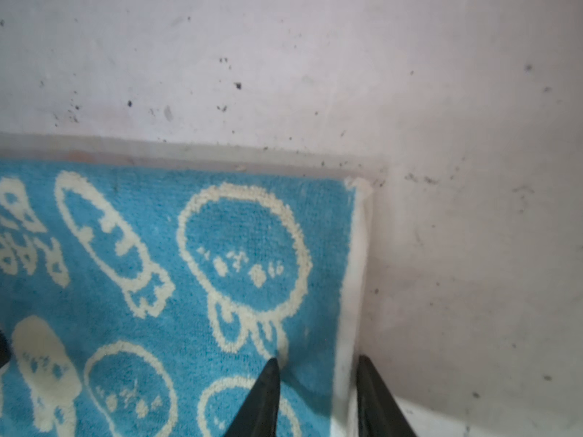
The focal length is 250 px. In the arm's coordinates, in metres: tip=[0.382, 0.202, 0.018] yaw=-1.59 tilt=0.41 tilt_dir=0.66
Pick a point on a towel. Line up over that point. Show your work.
Towel: pixel (151, 278)
Where the gripper would land: (317, 368)
Gap right in the picture ≈ -0.072 m
Gap up in the picture ≈ 0.030 m
Picture right, in the arm's axes = (cos(yaw), sin(yaw)) = (cos(-1.59), sin(-1.59)) = (-0.019, -1.000)
Picture up, in the arm's axes = (-sin(yaw), cos(yaw)) = (1.000, -0.019)
Move = gap right × picture right + gap up × picture up = -0.072 × (-0.019, -1.000) + 0.030 × (1.000, -0.019) = (0.031, 0.071) m
Target = tip + move = (0.382, 0.202) + (0.031, 0.071) = (0.413, 0.273) m
Distance to move = √(0.031² + 0.071²) = 0.077 m
Lined up to begin with (within 0.02 m)? 0.077 ≥ 0.02, so no
